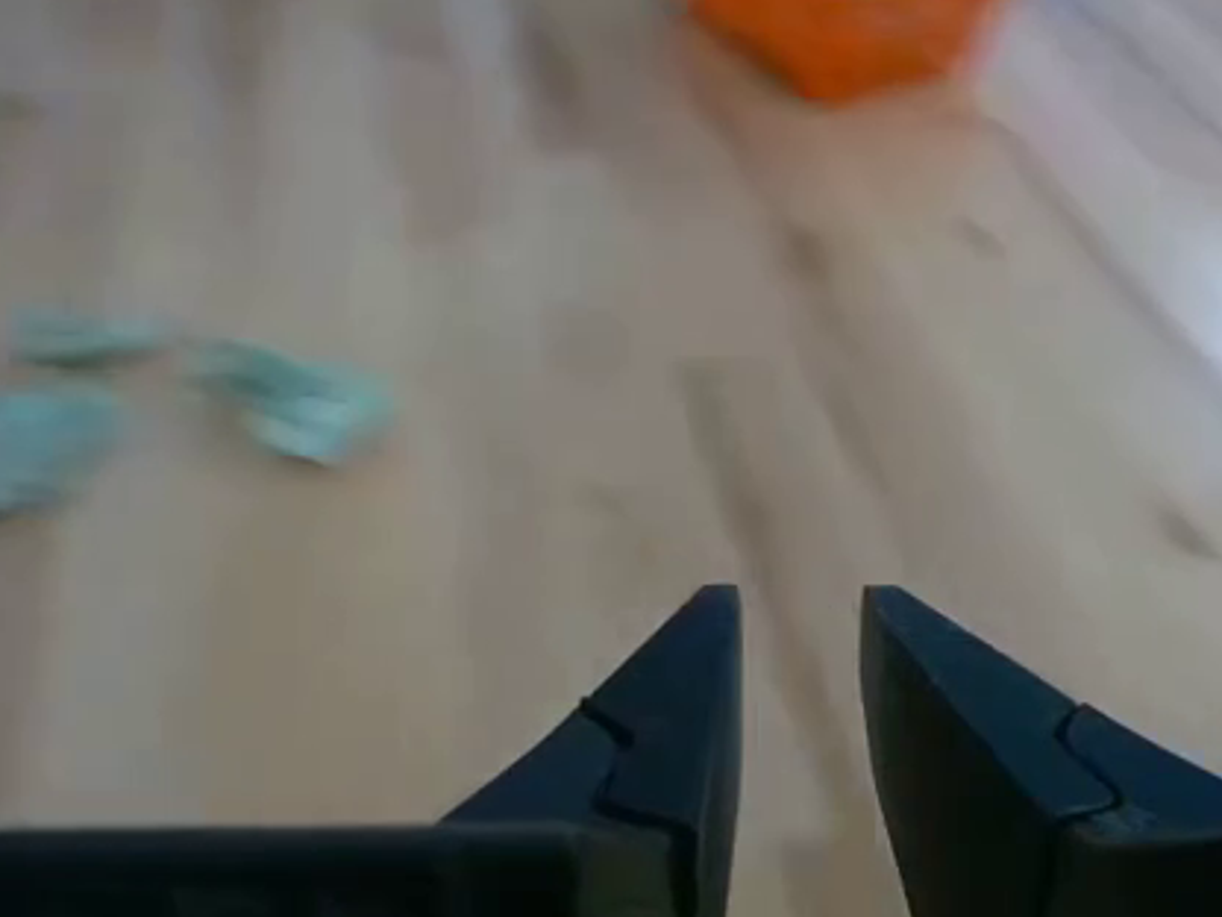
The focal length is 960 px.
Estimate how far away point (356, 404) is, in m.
0.293
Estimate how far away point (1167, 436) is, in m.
0.299
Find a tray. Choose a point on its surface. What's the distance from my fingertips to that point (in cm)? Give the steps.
Where the fingertips would meet: pixel (822, 640), depth ≈ 10.9 cm
Tray: pixel (850, 7), depth ≈ 37.5 cm
Ahead = object depth − fingertip depth = 37.5 − 10.9 = 26.6 cm
Right of the fingertips ≈ 3.7 cm
Down from the fingertips ≈ -20.2 cm
Total distance = √(ahead² + right² + down²) = √(26.6² + 3.7² + (-20.2)²) = 33.6 cm
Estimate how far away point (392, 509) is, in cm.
27.0
